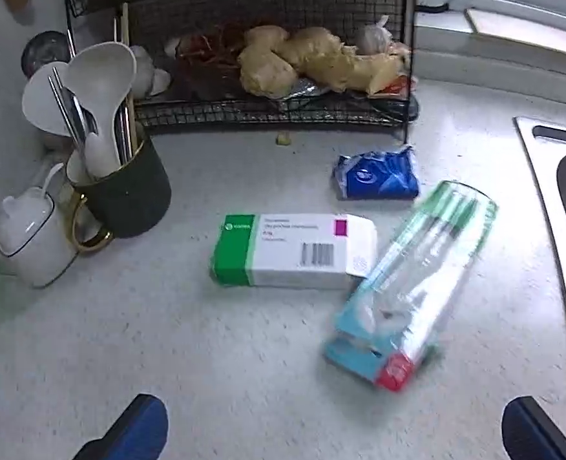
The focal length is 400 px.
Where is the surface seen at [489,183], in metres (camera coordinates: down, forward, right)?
(-0.054, 0.375, 0.213)

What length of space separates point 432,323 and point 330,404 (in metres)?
0.096

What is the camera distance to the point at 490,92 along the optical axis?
18.57 inches

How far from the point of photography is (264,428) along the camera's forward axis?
0.265 meters

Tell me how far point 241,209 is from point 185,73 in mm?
187

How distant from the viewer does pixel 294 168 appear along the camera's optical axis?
1.359ft

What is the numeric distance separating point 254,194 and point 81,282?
0.199 m

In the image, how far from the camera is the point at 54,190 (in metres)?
0.348

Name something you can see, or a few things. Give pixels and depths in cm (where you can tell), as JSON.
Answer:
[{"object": "clear toothbrush blister pack", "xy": [410, 287]}, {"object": "dark utensil cup", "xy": [129, 187], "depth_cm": 34.6}, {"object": "white jar", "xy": [32, 242], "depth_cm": 32.8}, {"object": "black wire rack", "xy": [262, 113]}, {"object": "white-and-green carton", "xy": [291, 250], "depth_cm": 32.3}, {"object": "crumpled blue wrapper", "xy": [378, 174], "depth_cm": 37.0}]

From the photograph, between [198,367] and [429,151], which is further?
[429,151]

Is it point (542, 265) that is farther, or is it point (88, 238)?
point (88, 238)

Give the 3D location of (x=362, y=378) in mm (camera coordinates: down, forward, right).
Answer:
(110, 277, 58)

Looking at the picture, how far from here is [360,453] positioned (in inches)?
9.61

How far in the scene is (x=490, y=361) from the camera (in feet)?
0.876

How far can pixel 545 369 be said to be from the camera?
25.4 centimetres

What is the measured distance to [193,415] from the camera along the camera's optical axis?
277mm

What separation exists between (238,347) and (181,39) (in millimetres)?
371

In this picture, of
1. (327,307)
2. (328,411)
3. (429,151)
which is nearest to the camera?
(328,411)
